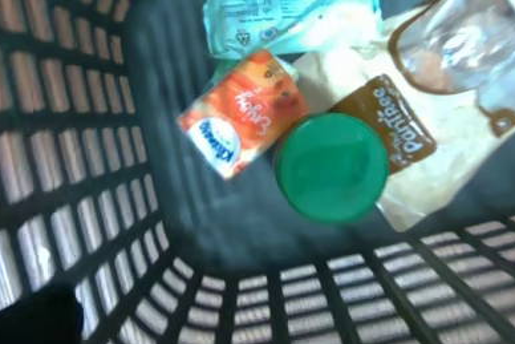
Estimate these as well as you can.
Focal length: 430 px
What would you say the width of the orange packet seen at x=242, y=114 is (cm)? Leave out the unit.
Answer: 5.4
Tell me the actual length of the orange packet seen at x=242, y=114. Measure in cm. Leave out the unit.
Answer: 7.8
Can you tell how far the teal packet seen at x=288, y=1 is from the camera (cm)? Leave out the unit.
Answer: 29.9
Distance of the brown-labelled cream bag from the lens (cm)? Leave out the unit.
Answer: 32.6
